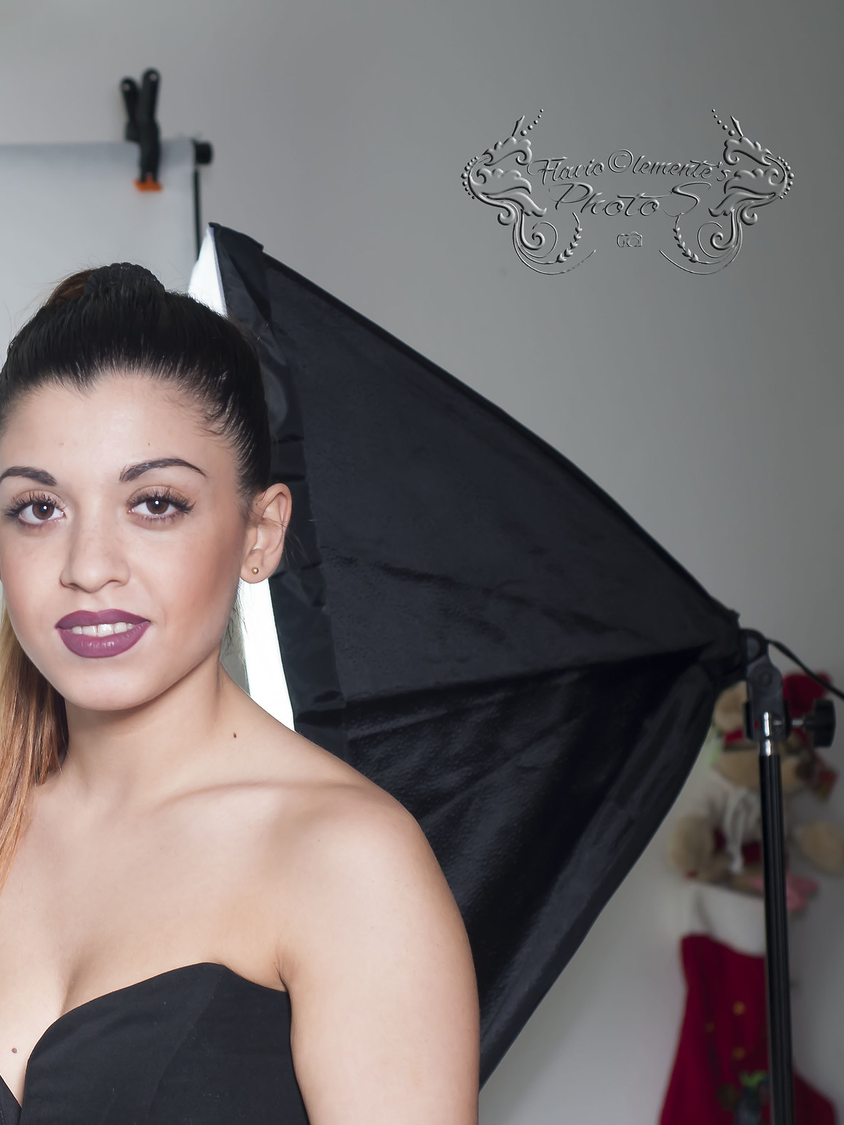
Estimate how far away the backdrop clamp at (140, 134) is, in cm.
360.0
